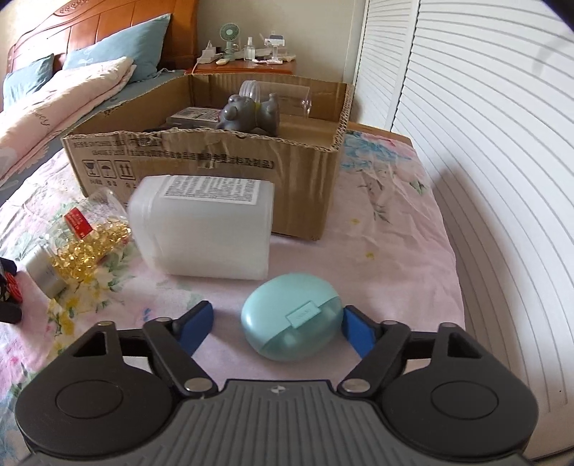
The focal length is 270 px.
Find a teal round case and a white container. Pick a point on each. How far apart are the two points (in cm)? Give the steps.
Teal round case: at (291, 316), depth ≈ 13.2 cm
White container: at (192, 225), depth ≈ 13.9 cm
Gap across the image ≈ 7.1 cm
Depth gap = 13.9 − 13.2 = 0.7 cm
Total distance = √(gap across the image² + depth gap²) = √(7.1² + 0.7²) = 7.1 cm
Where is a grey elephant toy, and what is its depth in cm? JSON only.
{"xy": [244, 115], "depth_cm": 27.0}
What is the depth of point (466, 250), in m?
0.340
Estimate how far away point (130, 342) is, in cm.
7.5
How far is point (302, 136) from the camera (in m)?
0.299
